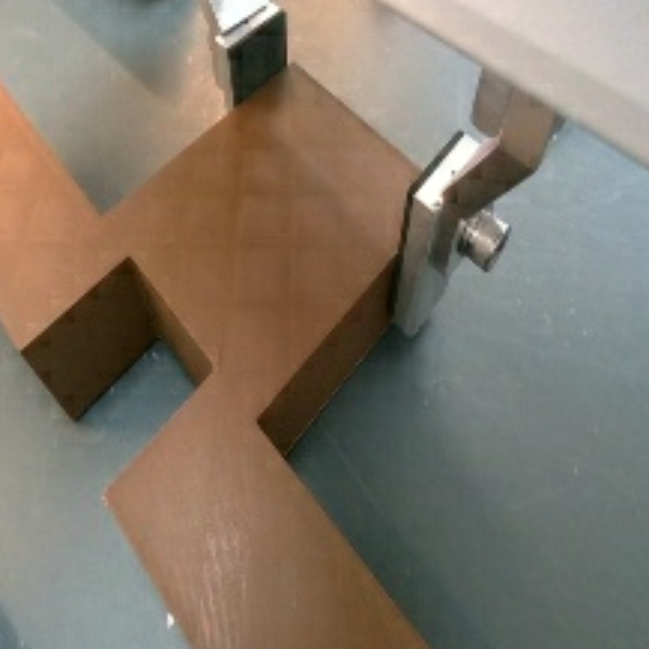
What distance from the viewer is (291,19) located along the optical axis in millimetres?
203

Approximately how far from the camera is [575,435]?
13.6cm

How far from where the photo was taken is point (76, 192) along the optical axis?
12.9cm

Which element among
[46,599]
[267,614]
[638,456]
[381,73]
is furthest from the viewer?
[381,73]

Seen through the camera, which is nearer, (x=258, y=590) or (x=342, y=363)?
(x=258, y=590)

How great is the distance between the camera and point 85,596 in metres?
0.113

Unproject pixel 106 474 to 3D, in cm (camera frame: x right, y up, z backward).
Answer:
(-5.9, -3.1, -12.4)

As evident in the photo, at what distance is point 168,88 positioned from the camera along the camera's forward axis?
0.183 metres

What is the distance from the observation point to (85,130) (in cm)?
17.2

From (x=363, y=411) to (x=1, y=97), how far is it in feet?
0.443

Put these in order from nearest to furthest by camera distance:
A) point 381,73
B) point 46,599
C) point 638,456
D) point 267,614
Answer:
point 267,614 → point 46,599 → point 638,456 → point 381,73

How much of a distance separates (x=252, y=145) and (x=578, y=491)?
118 mm

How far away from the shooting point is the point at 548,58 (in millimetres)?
65

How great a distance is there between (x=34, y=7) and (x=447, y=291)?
0.655 ft

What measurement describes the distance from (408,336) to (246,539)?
7.3 cm

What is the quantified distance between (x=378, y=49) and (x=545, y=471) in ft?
0.462

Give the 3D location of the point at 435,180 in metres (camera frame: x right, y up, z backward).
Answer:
(0.026, 0.026, -0.111)

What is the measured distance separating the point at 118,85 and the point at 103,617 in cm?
14.8

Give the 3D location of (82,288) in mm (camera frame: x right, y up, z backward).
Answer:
(-62, 7, -116)

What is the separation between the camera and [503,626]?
4.54 inches

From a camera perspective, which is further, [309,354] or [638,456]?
[638,456]

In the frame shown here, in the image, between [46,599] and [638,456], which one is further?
[638,456]

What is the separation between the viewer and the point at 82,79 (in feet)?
0.600
